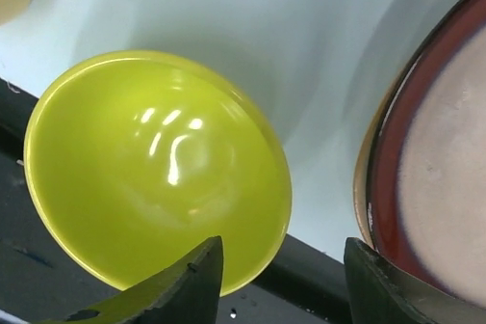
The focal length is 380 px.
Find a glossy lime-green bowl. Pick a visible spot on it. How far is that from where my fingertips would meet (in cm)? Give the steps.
Where the fingertips would meet: at (280, 237), depth ≈ 14.9 cm
Glossy lime-green bowl: at (152, 159), depth ≈ 18.6 cm
Ahead = object depth - fingertip depth = 18.6 - 14.9 = 3.7 cm
Right of the fingertips ≈ -6.4 cm
Down from the fingertips ≈ -3.4 cm
Distance = √(ahead² + right² + down²) = √(3.7² + (-6.4)² + (-3.4)²) = 8.1 cm
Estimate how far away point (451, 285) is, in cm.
20.0
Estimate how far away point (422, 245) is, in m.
0.193
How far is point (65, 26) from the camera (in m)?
0.185
